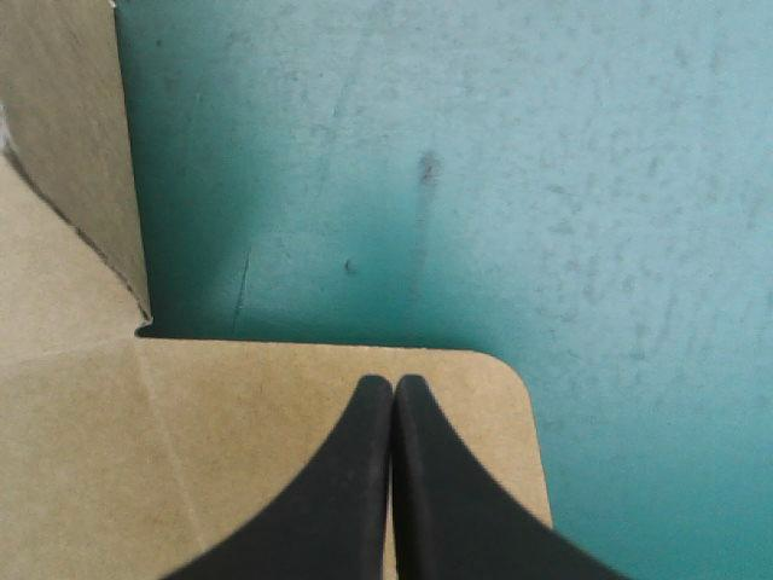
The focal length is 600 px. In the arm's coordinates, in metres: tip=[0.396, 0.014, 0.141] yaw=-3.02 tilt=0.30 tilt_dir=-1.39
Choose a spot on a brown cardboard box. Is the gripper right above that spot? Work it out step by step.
Brown cardboard box: pixel (143, 446)
Where the gripper would land: (391, 367)
Gap right in the picture ≈ -0.067 m
Gap up in the picture ≈ -0.022 m
Picture right, in the arm's axes = (cos(yaw), sin(yaw)) = (cos(-3.02), sin(-3.02)) = (-0.993, -0.121)
Picture up, in the arm's axes = (-sin(yaw), cos(yaw)) = (0.121, -0.993)
Move = gap right × picture right + gap up × picture up = -0.067 × (-0.993, -0.121) + (-0.022) × (0.121, -0.993) = (0.064, 0.030) m
Goal = tip + move = (0.396, 0.014) + (0.064, 0.030) = (0.460, 0.044) m
Distance to move = √(0.064² + 0.030²) = 0.071 m
Lined up (within 0.02 m)? 0.071 ≥ 0.02, so no
